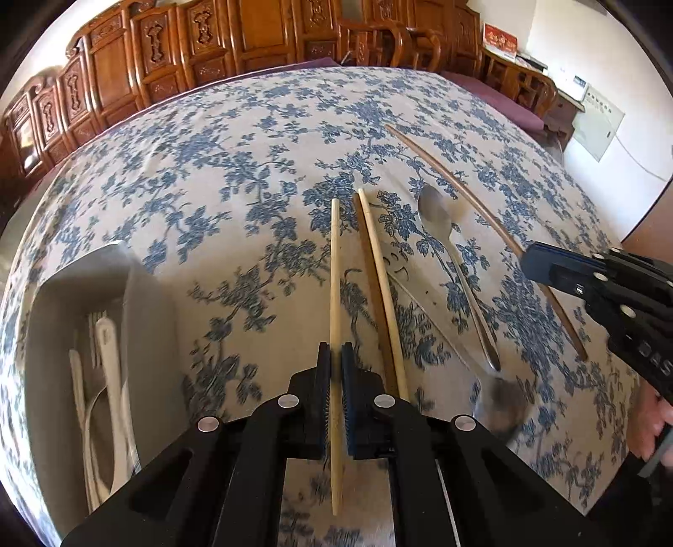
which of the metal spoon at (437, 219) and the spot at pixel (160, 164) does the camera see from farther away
The spot at pixel (160, 164).
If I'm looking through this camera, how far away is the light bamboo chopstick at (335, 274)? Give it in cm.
15.5 centimeters.
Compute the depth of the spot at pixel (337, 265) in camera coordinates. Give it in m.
0.159 meters.
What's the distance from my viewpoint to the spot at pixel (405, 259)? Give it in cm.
17.2 centimeters.
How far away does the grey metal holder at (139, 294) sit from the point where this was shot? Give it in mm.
103 millimeters.
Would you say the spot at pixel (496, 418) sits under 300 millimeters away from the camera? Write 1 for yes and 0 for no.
1
